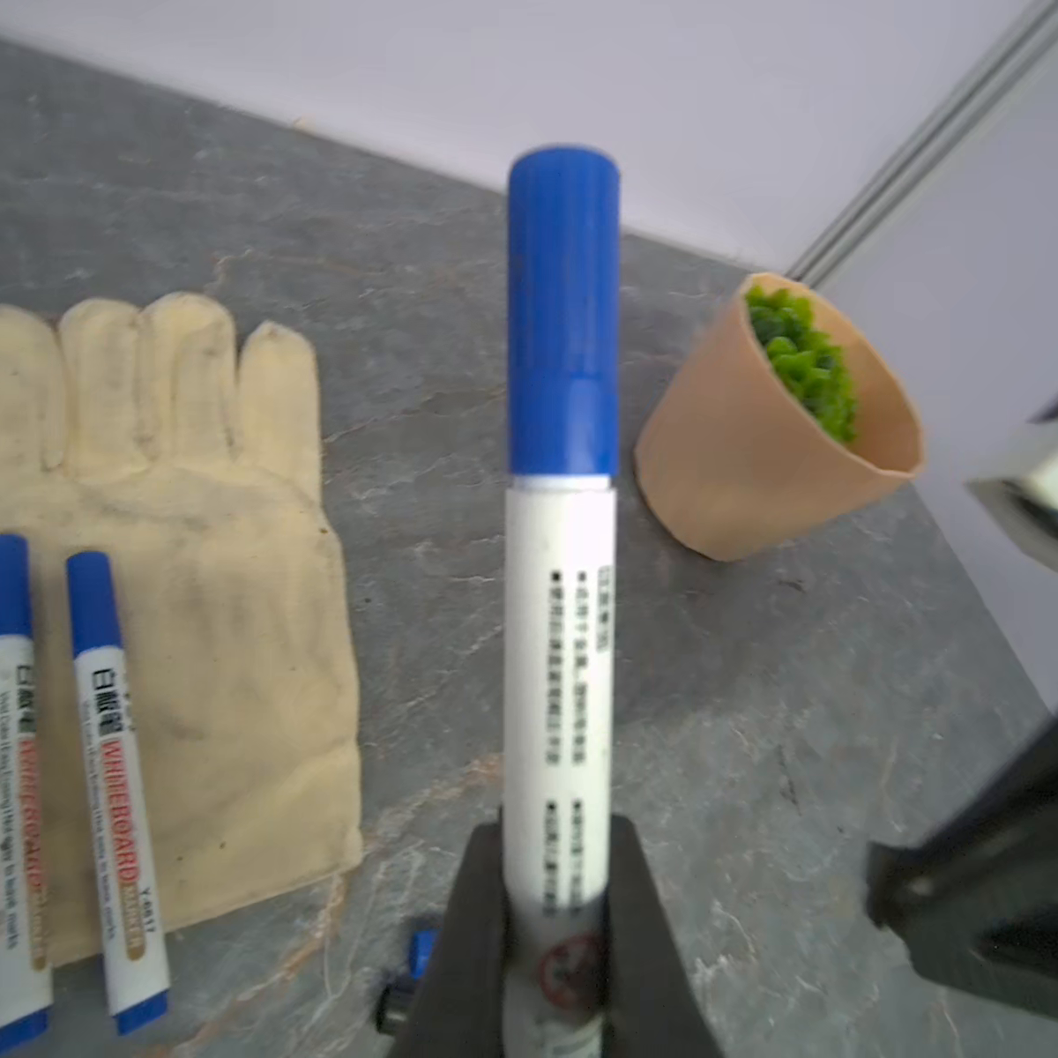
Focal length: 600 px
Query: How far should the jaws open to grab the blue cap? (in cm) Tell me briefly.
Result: Something like 1.2 centimeters.
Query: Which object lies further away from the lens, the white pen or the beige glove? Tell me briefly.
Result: The beige glove is further away.
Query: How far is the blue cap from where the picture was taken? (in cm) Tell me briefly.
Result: Estimated at 6.2 centimeters.
